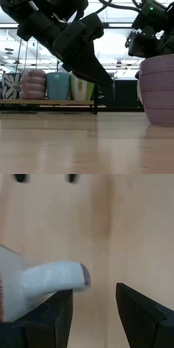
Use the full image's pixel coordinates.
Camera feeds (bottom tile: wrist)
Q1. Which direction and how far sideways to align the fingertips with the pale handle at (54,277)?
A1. Left by 0.023 m.

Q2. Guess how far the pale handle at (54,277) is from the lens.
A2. 0.076 m.

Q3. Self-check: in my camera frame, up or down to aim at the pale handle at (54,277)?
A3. Up.

